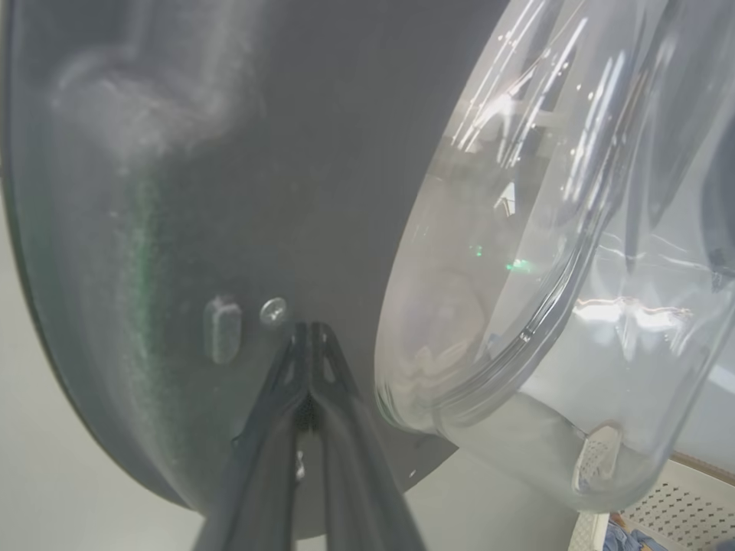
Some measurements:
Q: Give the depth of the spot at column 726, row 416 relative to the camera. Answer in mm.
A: 470 millimeters
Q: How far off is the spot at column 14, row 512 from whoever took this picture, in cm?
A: 44.0 centimeters
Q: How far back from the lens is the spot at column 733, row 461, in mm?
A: 477 millimeters
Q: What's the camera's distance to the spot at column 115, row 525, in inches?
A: 18.1 inches
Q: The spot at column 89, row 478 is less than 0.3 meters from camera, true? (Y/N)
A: N
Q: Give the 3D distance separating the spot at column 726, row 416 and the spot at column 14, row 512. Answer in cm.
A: 89.1 centimeters
